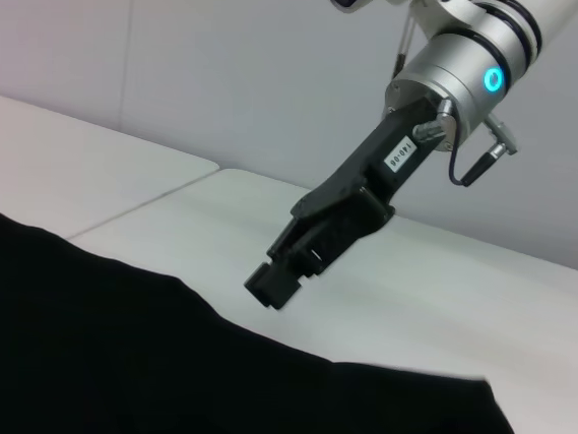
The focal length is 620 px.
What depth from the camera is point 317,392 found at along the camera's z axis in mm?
399

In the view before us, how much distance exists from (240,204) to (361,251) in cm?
15.7

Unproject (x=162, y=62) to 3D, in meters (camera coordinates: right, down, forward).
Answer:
(-0.179, -0.218, 0.871)

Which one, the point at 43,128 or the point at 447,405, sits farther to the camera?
the point at 43,128

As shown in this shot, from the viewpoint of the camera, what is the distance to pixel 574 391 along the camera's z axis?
1.602 feet

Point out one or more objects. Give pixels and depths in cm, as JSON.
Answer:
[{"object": "table", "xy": [461, 292], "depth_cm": 62.7}, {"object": "shirt", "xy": [107, 352], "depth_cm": 39.7}]

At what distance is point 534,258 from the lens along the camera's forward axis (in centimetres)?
76.8

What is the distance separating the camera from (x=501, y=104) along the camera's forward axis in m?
0.761

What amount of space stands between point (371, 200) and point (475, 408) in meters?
0.158

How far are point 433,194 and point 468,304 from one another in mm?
237

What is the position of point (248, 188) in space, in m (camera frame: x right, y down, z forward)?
(-0.053, -0.037, 0.797)

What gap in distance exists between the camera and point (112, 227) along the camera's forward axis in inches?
23.52

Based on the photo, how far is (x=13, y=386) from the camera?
1.158 feet

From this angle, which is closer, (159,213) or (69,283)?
(69,283)

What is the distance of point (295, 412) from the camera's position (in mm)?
378

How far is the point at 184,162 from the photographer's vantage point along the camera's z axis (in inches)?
33.15

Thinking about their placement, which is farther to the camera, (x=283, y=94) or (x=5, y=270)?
(x=283, y=94)

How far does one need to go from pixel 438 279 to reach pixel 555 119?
262 mm
